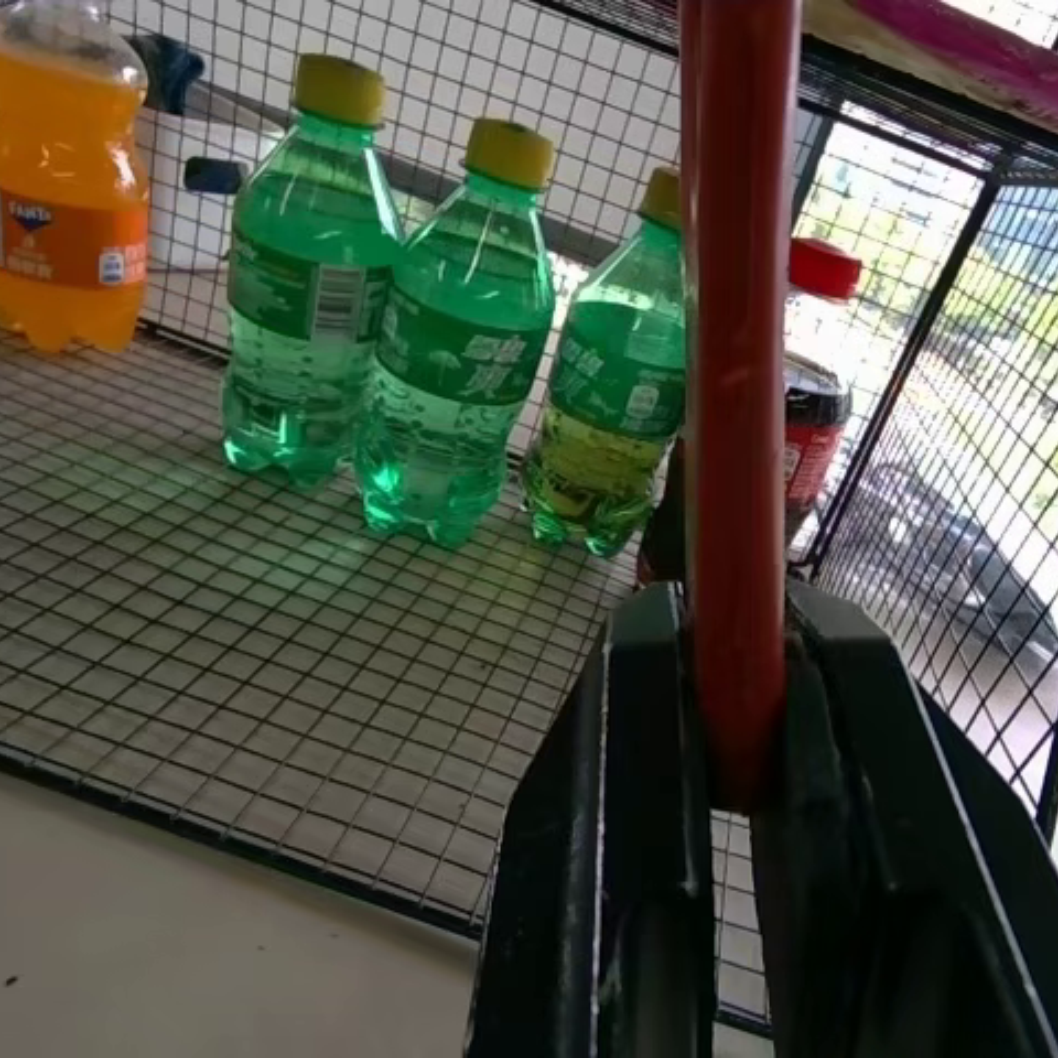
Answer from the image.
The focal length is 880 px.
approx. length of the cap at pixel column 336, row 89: 0.029 m
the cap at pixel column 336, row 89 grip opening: 0.020 m
